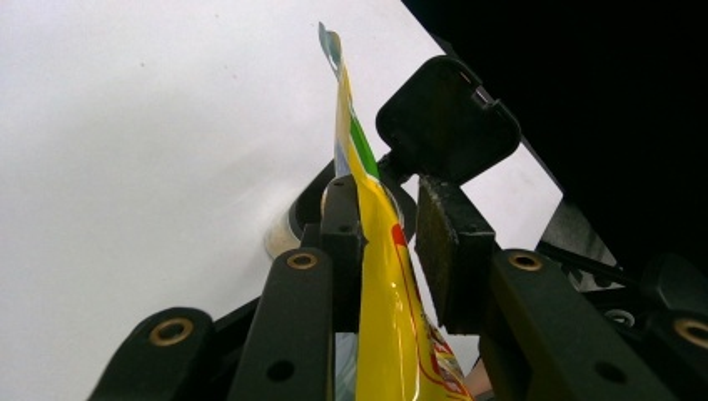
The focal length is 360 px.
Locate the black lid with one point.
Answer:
[446,121]

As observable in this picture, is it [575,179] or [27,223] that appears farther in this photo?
[575,179]

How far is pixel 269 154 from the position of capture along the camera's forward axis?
304mm

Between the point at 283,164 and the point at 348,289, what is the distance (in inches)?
9.35

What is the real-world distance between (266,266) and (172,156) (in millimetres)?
107

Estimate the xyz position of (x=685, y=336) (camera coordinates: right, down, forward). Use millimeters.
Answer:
(56, 23, 61)

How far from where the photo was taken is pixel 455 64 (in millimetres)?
198

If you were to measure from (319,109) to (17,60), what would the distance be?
21.8 centimetres

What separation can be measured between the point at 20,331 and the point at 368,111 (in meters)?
0.308

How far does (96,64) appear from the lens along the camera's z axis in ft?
0.865

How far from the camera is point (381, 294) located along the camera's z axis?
83 millimetres

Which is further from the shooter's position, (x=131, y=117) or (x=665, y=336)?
(x=131, y=117)

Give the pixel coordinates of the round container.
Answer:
[298,221]

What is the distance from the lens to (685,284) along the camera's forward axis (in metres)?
0.361

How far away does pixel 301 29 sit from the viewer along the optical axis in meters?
0.362

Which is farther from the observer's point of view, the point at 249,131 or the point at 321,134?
the point at 321,134

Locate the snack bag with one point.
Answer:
(376, 251)

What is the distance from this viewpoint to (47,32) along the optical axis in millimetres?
256

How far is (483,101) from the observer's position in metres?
0.203

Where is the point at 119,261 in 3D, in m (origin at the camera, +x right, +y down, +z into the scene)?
(-0.151, 0.039, 0.232)
